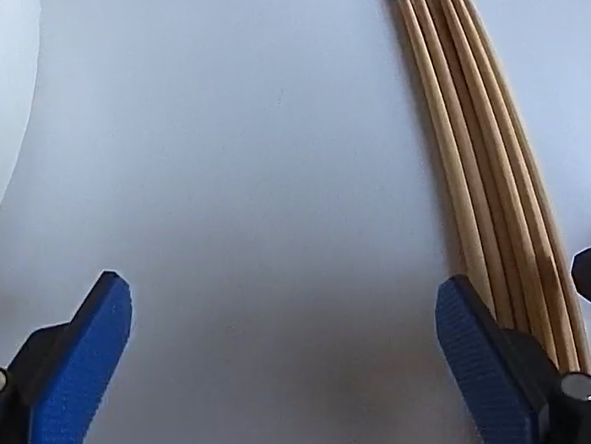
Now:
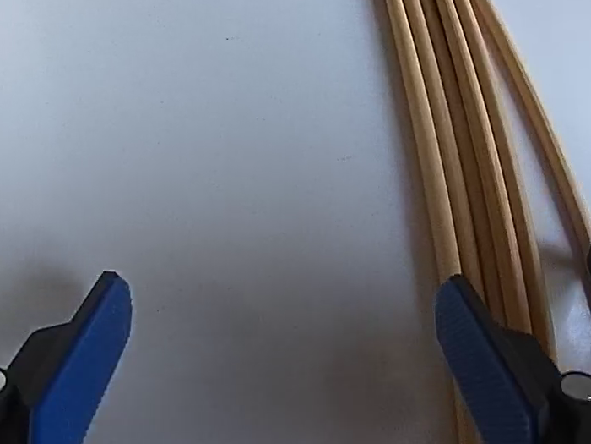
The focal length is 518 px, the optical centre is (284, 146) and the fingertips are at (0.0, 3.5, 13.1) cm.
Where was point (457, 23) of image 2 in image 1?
[475, 69]
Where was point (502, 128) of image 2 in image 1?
[516, 157]
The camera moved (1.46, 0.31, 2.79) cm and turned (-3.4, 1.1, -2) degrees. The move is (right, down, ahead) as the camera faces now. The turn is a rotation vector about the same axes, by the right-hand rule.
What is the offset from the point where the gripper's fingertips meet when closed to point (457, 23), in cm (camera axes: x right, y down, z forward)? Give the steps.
Match in image 1: (475, 69)
Lens distortion: too large to triangulate
Estimated depth ≈ 17.6 cm
Right of the camera ≈ 6.2 cm
Down from the camera ≈ -4.4 cm
From the fingertips = (right, down, depth) − fingertips = (6.2, -4.4, 17.6) − (0.0, 3.5, 13.1) = (6.2, -7.9, 4.5) cm
Between the fingers? no
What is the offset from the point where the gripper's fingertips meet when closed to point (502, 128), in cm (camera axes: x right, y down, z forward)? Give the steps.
Match in image 1: (516, 157)
Lens distortion: too large to triangulate
Estimated depth ≈ 16.2 cm
Right of the camera ≈ 7.3 cm
Down from the camera ≈ -0.6 cm
From the fingertips = (right, down, depth) − fingertips = (7.3, -0.6, 16.2) − (0.0, 3.5, 13.1) = (7.3, -4.1, 3.1) cm
Between the fingers? no
